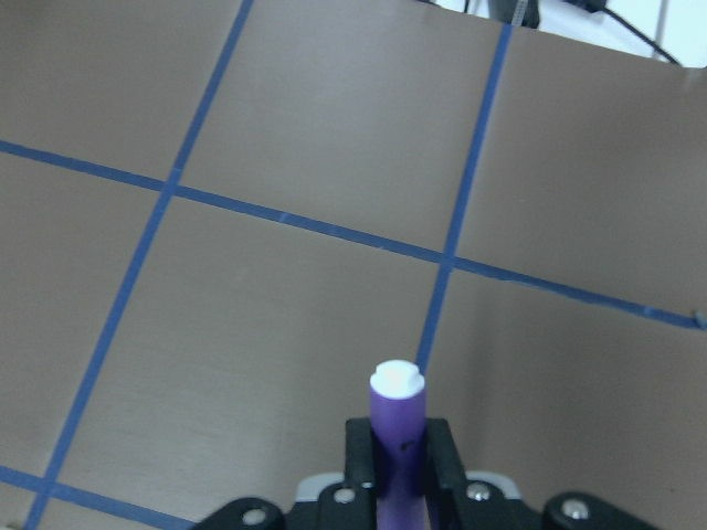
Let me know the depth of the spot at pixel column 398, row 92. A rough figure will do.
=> About 46 centimetres.
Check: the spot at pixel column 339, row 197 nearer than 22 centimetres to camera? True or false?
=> False.
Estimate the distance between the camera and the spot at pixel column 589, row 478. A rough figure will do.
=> About 38 centimetres.
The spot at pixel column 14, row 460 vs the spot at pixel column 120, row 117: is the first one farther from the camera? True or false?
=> False.
